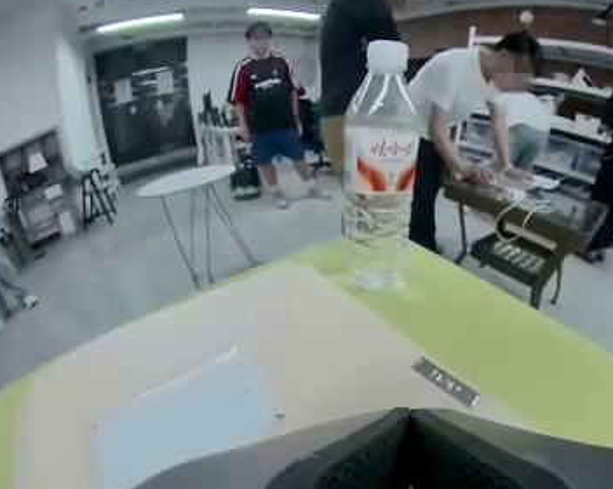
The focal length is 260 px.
Which is nearest the camera out of the point at x=545, y=181 and the point at x=194, y=113?
the point at x=545, y=181
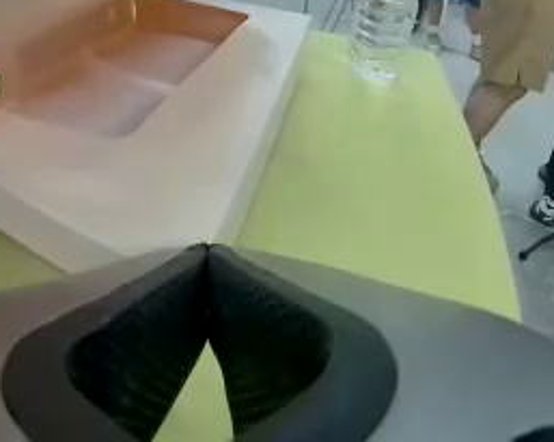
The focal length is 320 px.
Which is nearest the camera out of the point at x=458, y=9 and the point at x=445, y=184?
the point at x=445, y=184
